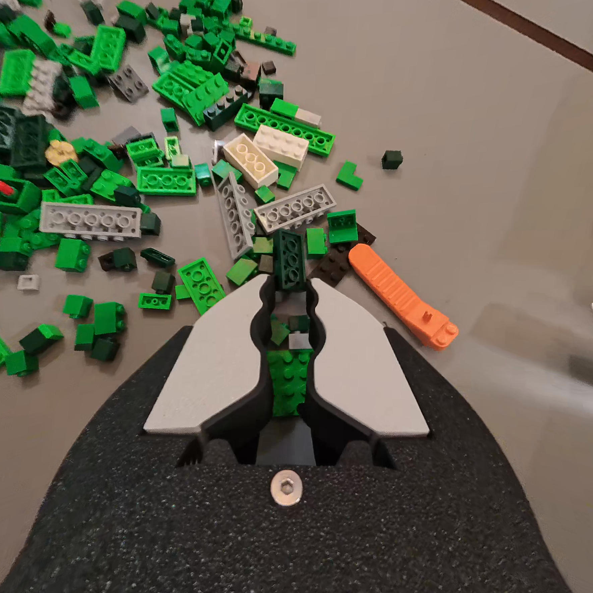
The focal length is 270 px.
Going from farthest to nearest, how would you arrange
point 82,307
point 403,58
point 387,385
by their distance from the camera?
1. point 403,58
2. point 82,307
3. point 387,385

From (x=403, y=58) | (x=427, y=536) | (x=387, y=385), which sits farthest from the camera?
(x=403, y=58)

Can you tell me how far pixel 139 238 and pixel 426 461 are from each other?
0.543 ft

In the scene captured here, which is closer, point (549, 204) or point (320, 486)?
point (320, 486)

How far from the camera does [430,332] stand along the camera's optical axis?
14.3 centimetres

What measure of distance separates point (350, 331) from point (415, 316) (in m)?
0.07

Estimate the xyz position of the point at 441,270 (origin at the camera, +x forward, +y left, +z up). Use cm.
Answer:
(16.6, -8.7, 1.6)

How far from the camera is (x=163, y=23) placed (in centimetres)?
18.6

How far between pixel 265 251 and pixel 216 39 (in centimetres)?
15.9

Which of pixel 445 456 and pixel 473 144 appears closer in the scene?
pixel 445 456

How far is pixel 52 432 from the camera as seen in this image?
0.12m

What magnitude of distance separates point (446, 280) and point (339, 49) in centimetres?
18.9

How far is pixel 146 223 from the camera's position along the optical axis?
0.15 metres

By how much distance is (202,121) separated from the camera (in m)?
0.17

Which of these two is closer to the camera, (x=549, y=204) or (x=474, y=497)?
(x=474, y=497)

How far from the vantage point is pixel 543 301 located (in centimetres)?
16.7

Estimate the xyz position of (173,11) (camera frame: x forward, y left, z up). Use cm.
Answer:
(18.9, 8.6, 19.7)

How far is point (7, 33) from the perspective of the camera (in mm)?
171

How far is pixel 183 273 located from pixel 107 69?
0.495 feet

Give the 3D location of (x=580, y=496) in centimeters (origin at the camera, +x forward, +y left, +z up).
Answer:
(13.8, -14.3, -10.1)

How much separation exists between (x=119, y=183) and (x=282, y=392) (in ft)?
0.48

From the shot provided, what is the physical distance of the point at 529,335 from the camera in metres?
0.16

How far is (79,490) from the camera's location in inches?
1.98
